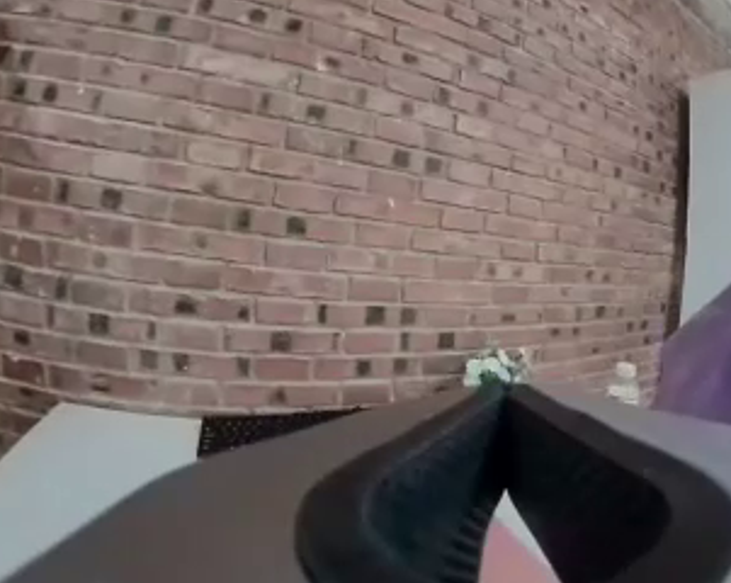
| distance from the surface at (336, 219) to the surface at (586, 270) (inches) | 29.7 |
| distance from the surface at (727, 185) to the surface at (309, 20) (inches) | 56.2 |
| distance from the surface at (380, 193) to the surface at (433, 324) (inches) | 13.1 |
